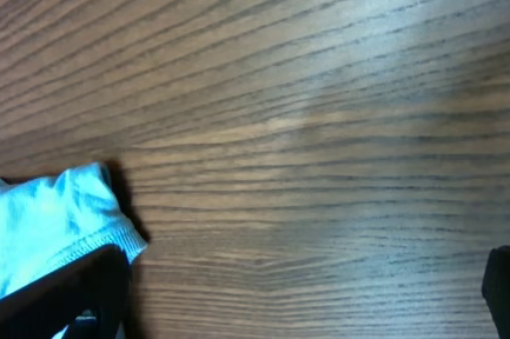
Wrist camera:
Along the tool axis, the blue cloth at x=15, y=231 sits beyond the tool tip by 8.9 cm.
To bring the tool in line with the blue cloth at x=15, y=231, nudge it left.
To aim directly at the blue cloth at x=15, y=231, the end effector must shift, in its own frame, down.
